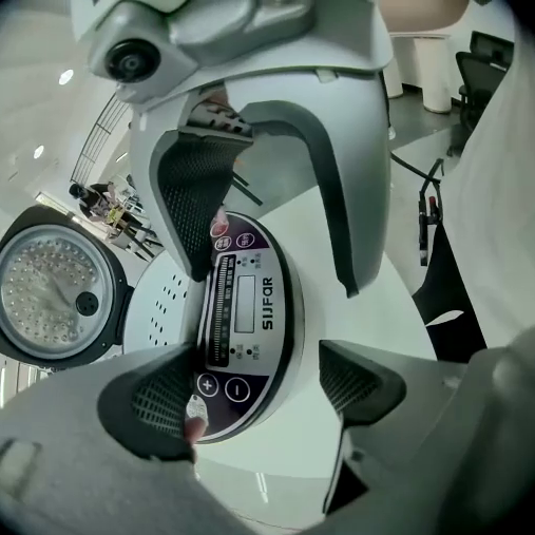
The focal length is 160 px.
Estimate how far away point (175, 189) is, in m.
0.099
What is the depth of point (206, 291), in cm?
11.6
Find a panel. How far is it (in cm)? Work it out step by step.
Position in the image: (245, 316)
Opposite edges: (243, 333), (247, 276)
Apparent size = sqrt((247 - 243)^2 + (333 - 276)^2) = 57 px
True size: about 3.9 cm
Depth = focal length * true size / apparent size = 160 * 3.9 / 57 = 10.9 cm
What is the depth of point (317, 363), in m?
0.231
